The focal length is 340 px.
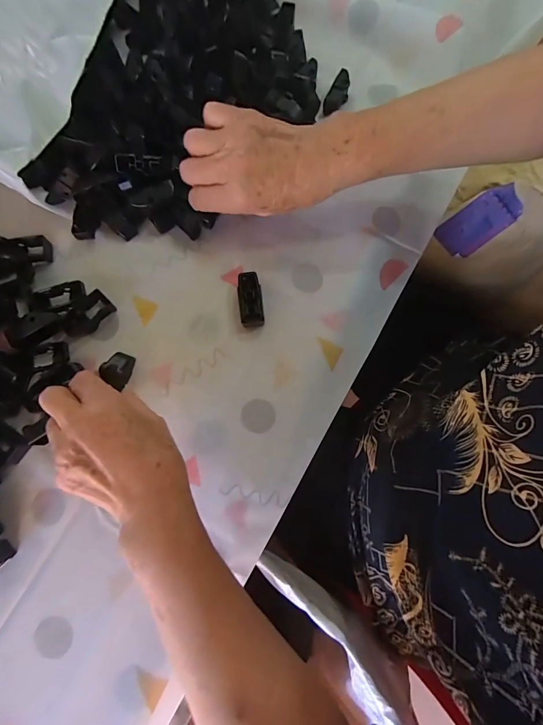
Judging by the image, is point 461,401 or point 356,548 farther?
point 356,548

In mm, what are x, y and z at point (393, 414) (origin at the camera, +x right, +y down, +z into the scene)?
(128, 55, 360)

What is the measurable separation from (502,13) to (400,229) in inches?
11.31

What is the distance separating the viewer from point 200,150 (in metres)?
0.290

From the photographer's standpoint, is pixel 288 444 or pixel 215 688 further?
pixel 288 444

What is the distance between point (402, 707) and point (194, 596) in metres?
0.276

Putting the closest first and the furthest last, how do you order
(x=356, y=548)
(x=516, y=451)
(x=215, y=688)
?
1. (x=215, y=688)
2. (x=516, y=451)
3. (x=356, y=548)

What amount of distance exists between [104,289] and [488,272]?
17.13 inches

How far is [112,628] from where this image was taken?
286mm

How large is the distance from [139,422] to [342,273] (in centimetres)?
23.4

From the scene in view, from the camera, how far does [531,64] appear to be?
242mm

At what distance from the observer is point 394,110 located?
25.9cm

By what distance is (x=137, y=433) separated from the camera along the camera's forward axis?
0.248 meters

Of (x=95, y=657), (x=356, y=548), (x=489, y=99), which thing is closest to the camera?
(x=489, y=99)

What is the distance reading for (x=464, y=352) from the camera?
0.379 meters

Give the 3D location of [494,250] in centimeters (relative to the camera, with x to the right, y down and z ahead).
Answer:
(24.9, -12.5, 38.3)

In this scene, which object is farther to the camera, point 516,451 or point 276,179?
point 276,179

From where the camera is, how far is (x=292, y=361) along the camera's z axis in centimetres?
33.6

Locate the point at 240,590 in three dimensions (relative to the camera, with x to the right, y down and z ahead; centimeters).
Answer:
(-2.2, 15.7, 23.5)

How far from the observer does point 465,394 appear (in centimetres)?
27.6

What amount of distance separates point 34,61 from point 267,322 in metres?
0.297

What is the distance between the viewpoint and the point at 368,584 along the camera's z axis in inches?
14.02

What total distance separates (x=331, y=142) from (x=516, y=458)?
0.270m
